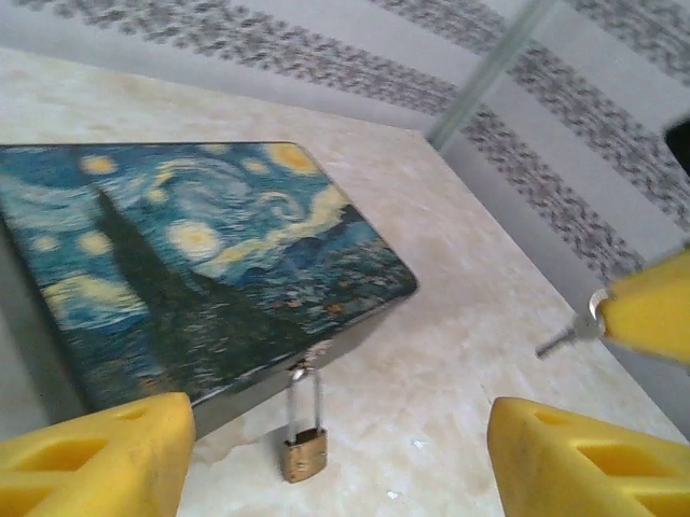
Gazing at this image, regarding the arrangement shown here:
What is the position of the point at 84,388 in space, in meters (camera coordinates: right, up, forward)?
(-0.102, -0.051, 0.169)

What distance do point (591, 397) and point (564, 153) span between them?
419mm

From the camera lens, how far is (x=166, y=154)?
11.33 inches

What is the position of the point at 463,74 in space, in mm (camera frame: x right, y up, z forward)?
(237, 354, 797)

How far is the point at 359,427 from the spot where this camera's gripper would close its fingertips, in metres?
0.249

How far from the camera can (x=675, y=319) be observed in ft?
0.507

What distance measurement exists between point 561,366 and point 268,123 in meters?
0.491

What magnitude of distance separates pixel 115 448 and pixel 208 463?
21.3 centimetres

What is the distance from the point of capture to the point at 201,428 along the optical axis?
234 mm

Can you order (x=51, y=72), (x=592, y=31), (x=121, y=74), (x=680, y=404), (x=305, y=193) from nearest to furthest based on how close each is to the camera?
(x=305, y=193) → (x=51, y=72) → (x=121, y=74) → (x=680, y=404) → (x=592, y=31)

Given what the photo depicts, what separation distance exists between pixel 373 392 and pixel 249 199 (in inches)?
7.36

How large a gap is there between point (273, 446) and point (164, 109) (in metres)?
0.382

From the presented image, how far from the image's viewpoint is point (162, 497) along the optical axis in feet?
0.264

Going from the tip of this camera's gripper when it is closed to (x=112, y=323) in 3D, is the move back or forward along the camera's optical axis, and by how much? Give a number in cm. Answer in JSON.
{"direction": "forward", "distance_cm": 9.9}

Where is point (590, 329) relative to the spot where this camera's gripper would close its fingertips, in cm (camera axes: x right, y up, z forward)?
(10.5, 0.6, 8.2)

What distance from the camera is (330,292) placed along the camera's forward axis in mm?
280

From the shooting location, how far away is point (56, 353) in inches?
6.99

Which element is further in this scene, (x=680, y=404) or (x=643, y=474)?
(x=680, y=404)

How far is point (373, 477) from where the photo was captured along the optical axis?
0.303 m

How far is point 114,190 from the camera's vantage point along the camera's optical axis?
0.245 meters

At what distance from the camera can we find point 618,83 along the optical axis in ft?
2.154

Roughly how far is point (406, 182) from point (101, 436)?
2.057 feet

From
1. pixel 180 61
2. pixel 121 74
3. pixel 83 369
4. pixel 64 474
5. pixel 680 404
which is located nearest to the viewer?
pixel 64 474

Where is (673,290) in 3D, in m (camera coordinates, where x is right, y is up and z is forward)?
(0.124, -0.010, 0.155)

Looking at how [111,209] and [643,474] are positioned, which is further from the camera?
[111,209]

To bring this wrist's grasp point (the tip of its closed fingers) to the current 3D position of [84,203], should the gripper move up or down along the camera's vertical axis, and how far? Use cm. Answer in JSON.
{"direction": "up", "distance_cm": 6.6}

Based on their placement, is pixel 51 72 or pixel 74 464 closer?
pixel 74 464
